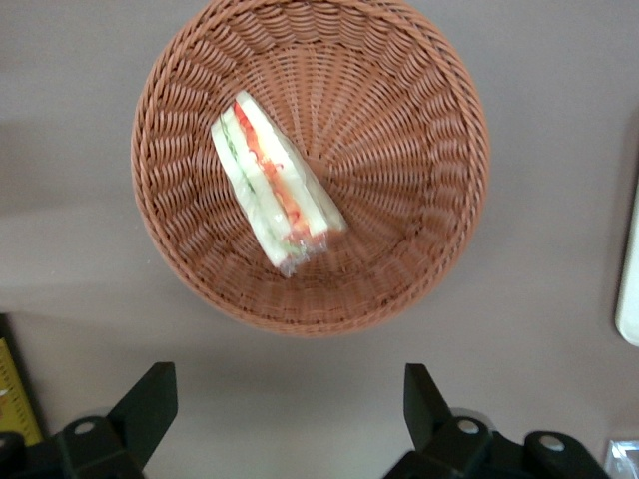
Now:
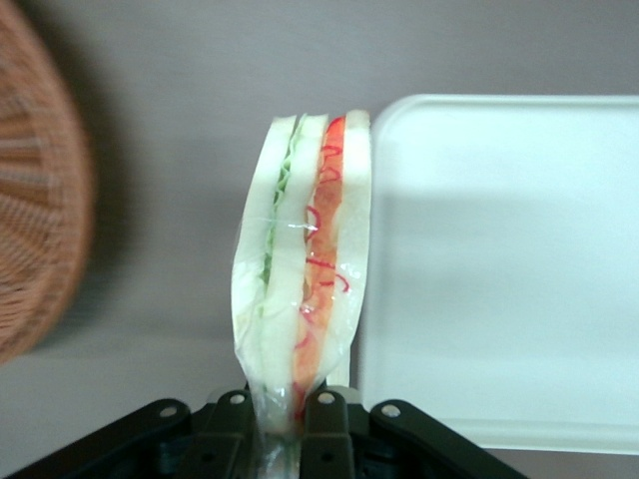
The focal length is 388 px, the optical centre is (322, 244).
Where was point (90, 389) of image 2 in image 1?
[405, 335]
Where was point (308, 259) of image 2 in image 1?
out of view
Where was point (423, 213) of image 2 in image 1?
out of view
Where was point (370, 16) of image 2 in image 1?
out of view
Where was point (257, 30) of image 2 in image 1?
[570, 49]
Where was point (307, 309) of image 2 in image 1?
out of view
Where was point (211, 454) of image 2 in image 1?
on the gripper
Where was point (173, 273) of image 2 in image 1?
[483, 237]
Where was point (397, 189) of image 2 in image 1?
out of view
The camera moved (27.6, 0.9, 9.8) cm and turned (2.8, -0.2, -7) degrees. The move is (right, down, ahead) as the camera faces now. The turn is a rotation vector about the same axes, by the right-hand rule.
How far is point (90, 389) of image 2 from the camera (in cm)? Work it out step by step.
Same point in image 1: (405, 335)
Lens distortion: small
With the camera's turn undone = (405, 335) rotated by (-2.8, 0.2, 7) degrees = (394, 365)
Disparity in x = 394 - 90 = 304 px
Pixels from centre = 394 - 322 = 72 px
Depth = (focal length · move right - pixels from centre · move ahead) / disparity = (388 · 27.6 - 72 · 9.8) / 304 = (10708.8 - 705.6) / 304 = 10003.2 / 304 = 32.9 cm
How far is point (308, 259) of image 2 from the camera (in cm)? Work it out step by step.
Same point in image 1: out of view, so can't triangulate
Estimated depth ≈ 13.2 cm
